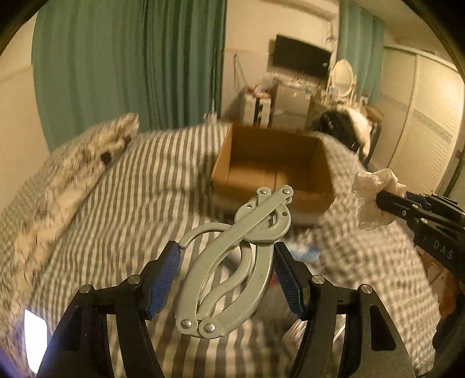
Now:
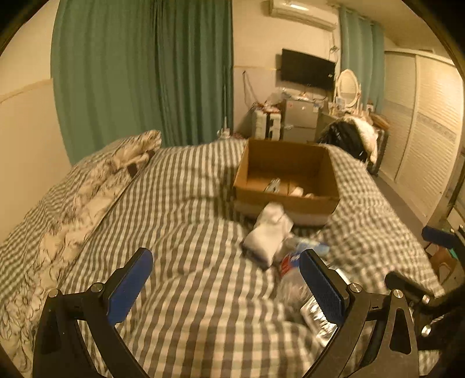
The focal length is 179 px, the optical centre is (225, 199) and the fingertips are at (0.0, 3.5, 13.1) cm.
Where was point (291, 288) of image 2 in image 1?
[274, 305]
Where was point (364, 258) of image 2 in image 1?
[359, 269]
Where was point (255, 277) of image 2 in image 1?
[232, 290]
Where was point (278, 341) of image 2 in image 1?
[255, 372]
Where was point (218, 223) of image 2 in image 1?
[193, 220]
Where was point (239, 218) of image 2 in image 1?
[219, 215]
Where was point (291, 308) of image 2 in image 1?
[272, 328]
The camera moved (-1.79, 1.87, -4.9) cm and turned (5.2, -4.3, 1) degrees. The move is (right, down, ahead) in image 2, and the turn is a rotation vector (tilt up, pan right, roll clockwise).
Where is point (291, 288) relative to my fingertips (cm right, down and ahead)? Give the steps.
In image 1: (274, 305)
Lens distortion: too large to triangulate
Depth by eye ≈ 21.6 cm
Right of the camera ≈ 9.3 cm
Down from the camera ≈ 12.4 cm
Offset = (right, down, depth) − fingertips = (9.3, 12.4, 21.6) − (0.0, 3.5, 13.1) = (9.3, 8.9, 8.5) cm
Between the fingers? no
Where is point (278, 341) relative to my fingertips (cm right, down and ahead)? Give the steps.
In image 1: (255, 372)
Lens distortion: too large to triangulate
Depth by eye ≈ 13.9 cm
Right of the camera ≈ 5.6 cm
Down from the camera ≈ 15.1 cm
Offset = (right, down, depth) − fingertips = (5.6, 15.1, 13.9) − (0.0, 3.5, 13.1) = (5.6, 11.6, 0.8) cm
Between the fingers? no
